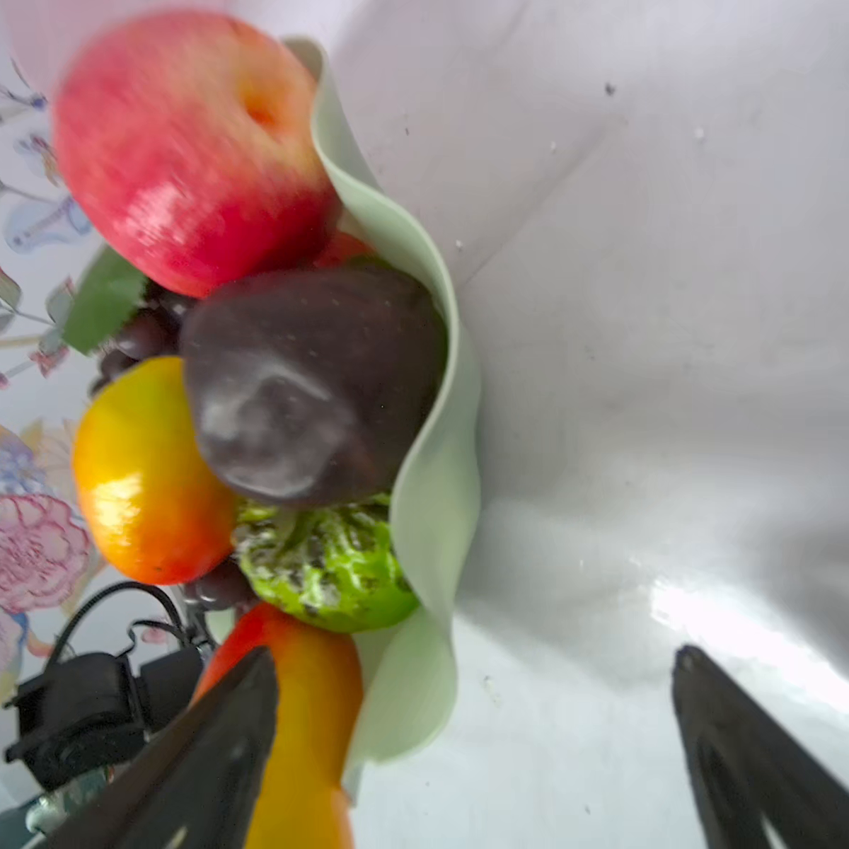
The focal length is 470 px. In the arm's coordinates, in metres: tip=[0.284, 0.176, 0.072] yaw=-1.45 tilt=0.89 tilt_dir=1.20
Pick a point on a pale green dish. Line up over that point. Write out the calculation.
Pale green dish: pixel (410, 705)
Spot straight below the gripper: (618, 579)
Error right in the image ≈ -0.020 m
Error up in the image ≈ -0.019 m
Image right, in the arm's axes = (cos(yaw), sin(yaw)) = (cos(-1.45), sin(-1.45)) = (0.121, -0.993)
Image up, in the arm's axes = (-sin(yaw), cos(yaw)) = (0.993, 0.121)
Move = error right × image right + error up × image up = -0.020 × (0.121, -0.993) + (-0.019) × (0.993, 0.121) = (-0.021, 0.018) m
Goal = tip + move = (0.284, 0.176) + (-0.021, 0.018) = (0.263, 0.194) m
Distance to move = √((-0.021)² + 0.018²) = 0.028 m
Already lined up (within 0.02 m)? 0.028 ≥ 0.02, so no
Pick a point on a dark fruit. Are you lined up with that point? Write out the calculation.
Dark fruit: pixel (311, 349)
Spot straight below the gripper: (618, 579)
Error right in the image ≈ -0.020 m
Error up in the image ≈ 0.060 m
Image right, in the arm's axes = (cos(yaw), sin(yaw)) = (cos(-1.45), sin(-1.45)) = (0.121, -0.993)
Image up, in the arm's axes = (-sin(yaw), cos(yaw)) = (0.993, 0.121)
Move = error right × image right + error up × image up = -0.020 × (0.121, -0.993) + 0.060 × (0.993, 0.121) = (0.057, 0.027) m
Goal = tip + move = (0.284, 0.176) + (0.057, 0.027) = (0.341, 0.203) m
Distance to move = √(0.057² + 0.027²) = 0.063 m
Lined up (within 0.02 m)? 0.063 ≥ 0.02, so no
